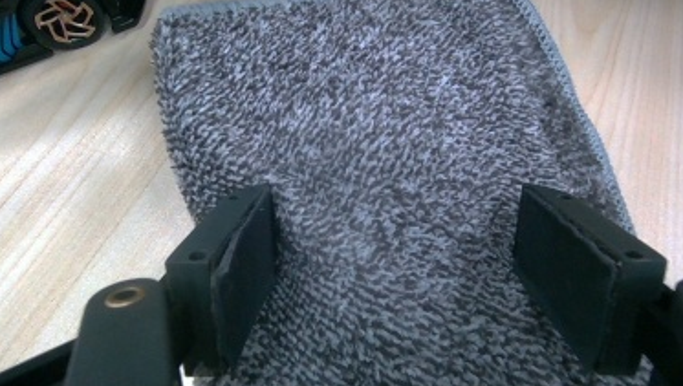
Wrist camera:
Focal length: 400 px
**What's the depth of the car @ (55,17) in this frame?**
134 mm

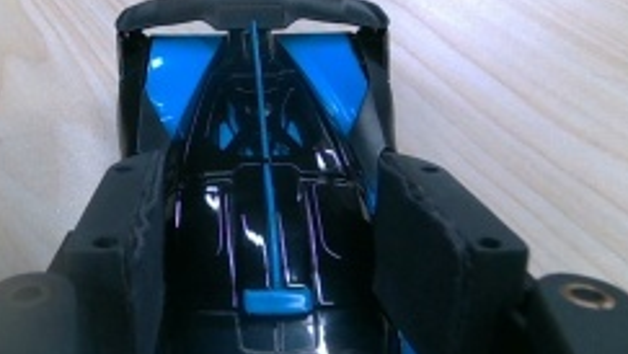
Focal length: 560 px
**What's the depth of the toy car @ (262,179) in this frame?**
95 mm

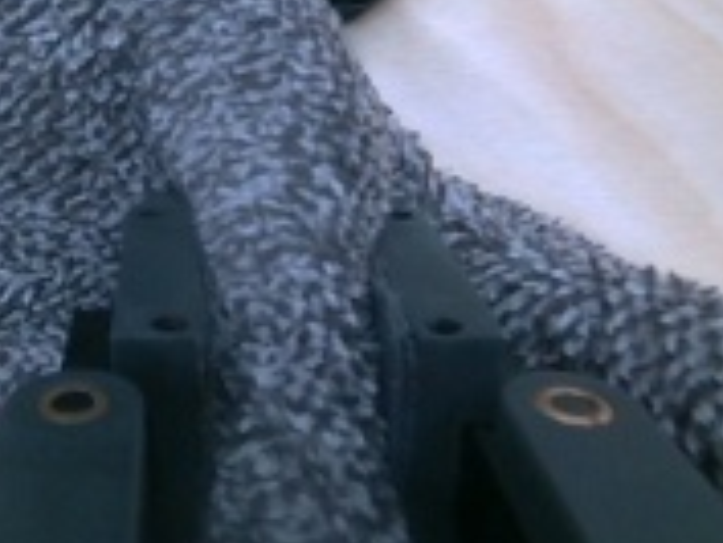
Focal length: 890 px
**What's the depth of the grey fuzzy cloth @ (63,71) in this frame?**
92 mm

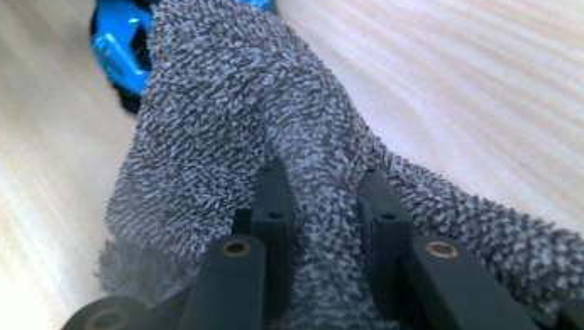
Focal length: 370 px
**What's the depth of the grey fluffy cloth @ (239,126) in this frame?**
97 mm

